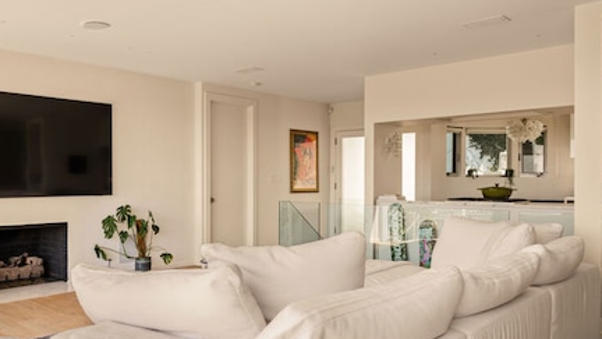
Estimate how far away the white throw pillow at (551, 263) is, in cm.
285.7
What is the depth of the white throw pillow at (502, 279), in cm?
221.1
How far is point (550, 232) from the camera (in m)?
3.609
